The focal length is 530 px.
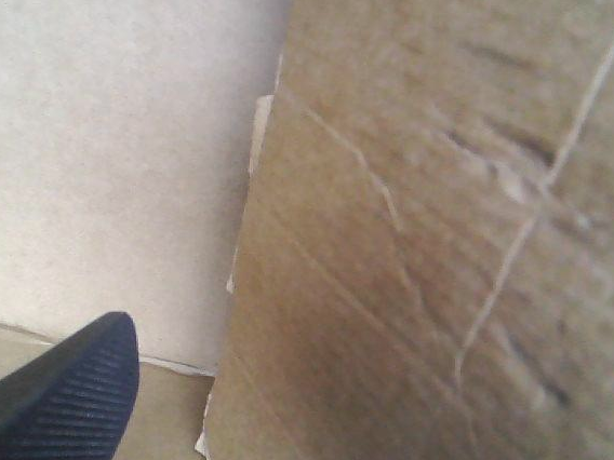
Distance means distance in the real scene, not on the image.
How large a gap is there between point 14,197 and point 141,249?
44 millimetres

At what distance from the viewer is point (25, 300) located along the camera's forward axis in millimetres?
193

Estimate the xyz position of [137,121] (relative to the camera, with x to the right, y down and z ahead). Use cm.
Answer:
(-5.4, -3.5, 17.0)

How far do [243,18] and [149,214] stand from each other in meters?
0.07

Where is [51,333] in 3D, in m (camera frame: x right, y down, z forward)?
(-0.092, 0.037, 0.197)

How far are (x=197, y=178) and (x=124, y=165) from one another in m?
0.02

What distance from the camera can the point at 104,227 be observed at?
0.18m

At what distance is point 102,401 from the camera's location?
106 millimetres

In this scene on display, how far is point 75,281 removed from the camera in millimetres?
190

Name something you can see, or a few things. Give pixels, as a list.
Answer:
- wall (458, 248)

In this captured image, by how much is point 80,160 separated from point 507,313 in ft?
0.48

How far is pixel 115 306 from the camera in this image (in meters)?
0.19

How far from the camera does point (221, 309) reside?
0.19m

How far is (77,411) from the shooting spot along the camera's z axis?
3.80 inches

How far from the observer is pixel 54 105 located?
170 millimetres
